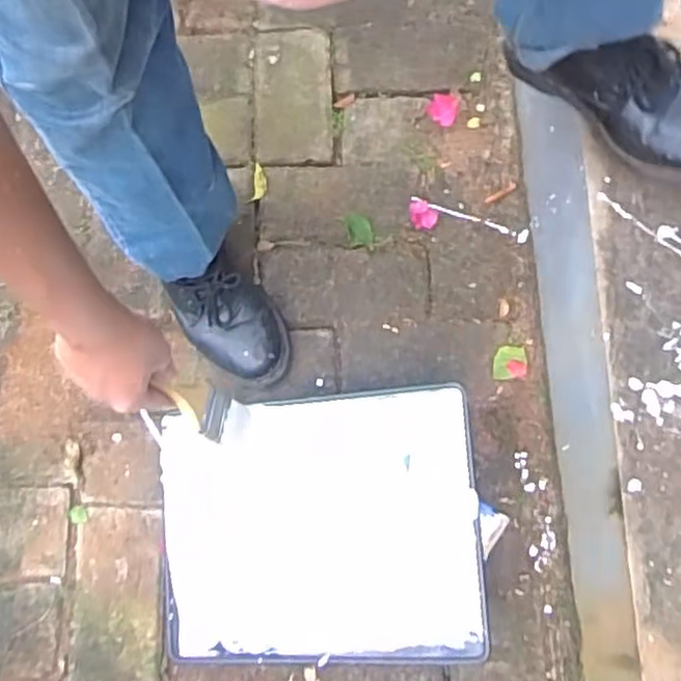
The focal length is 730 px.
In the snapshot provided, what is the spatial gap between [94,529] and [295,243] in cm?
42.1

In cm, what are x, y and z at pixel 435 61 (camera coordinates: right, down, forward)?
(13.1, -38.4, 101.3)

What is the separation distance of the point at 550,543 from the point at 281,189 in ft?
1.771

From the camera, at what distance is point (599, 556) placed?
2.292 feet

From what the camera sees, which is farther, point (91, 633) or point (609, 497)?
point (91, 633)

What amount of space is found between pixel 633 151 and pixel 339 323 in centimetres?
37.9

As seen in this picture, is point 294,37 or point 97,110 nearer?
point 97,110

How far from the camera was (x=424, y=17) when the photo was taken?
3.378ft

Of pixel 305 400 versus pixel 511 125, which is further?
pixel 511 125

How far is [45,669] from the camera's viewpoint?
0.798 m

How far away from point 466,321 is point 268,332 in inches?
9.72

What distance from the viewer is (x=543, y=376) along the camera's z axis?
865 mm

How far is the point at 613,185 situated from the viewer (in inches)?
29.78

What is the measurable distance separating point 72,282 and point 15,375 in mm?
537

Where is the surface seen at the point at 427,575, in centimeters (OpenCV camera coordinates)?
(9.3, 25.3, 78.5)

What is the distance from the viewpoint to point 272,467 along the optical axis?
2.748 feet

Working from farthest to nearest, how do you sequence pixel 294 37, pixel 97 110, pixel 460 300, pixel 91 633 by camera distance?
pixel 294 37 > pixel 460 300 > pixel 91 633 > pixel 97 110

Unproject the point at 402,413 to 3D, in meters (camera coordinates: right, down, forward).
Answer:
(0.071, 0.084, 0.843)

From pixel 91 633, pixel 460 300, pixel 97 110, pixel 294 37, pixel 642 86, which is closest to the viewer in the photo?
pixel 97 110

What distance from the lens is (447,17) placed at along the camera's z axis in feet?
3.390

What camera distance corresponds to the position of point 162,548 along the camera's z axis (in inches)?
33.20

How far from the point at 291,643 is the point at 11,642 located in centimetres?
31.4

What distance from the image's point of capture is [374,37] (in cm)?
100.8
